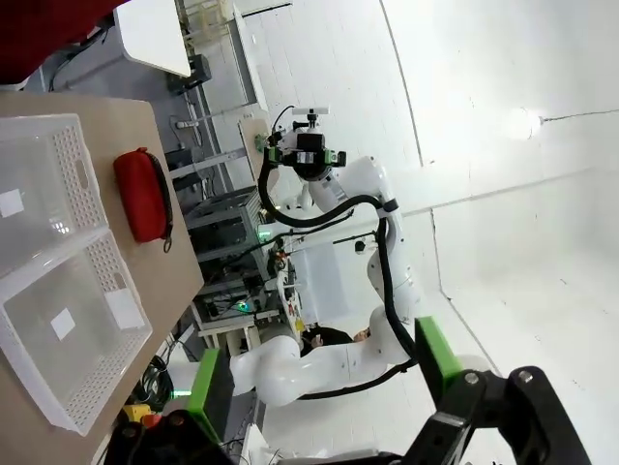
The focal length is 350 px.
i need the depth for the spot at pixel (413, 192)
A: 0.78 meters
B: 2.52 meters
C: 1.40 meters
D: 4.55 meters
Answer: D
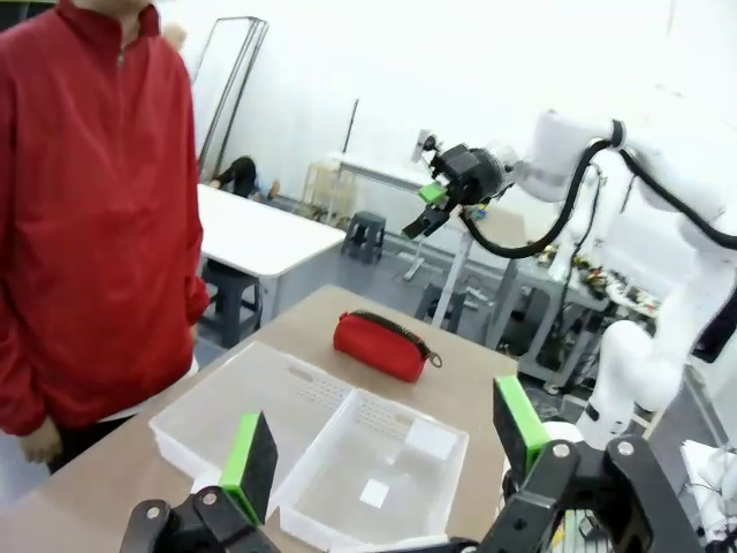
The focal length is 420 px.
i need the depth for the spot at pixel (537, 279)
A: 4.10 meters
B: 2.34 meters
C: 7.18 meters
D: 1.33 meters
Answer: B
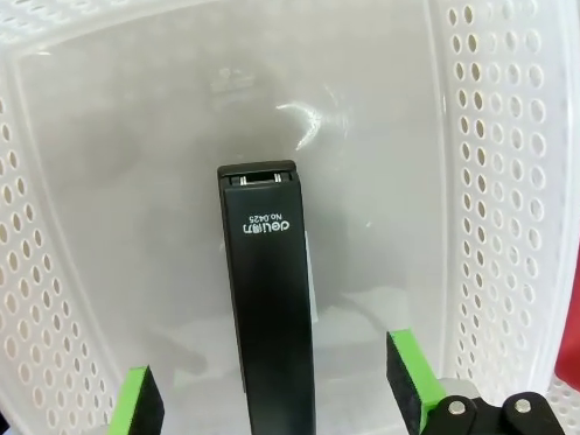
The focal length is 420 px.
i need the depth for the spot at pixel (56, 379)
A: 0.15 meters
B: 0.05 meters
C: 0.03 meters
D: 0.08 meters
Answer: A
